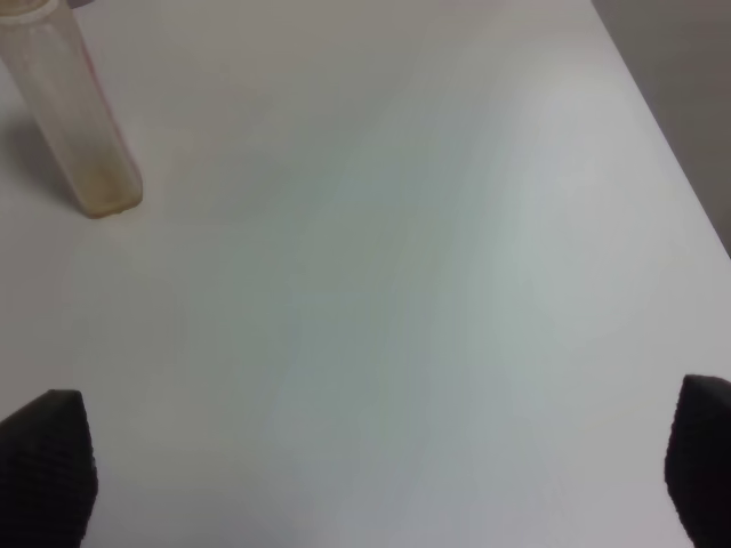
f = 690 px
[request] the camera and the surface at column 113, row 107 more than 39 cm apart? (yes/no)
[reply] yes
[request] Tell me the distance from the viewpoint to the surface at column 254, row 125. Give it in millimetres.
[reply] 512 mm
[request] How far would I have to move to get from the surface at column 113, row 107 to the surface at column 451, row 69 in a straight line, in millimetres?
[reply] 261 mm
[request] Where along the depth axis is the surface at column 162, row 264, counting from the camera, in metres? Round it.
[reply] 0.43 m
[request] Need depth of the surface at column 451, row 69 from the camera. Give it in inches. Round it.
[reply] 22 in
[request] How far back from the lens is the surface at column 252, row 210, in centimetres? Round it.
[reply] 46 cm
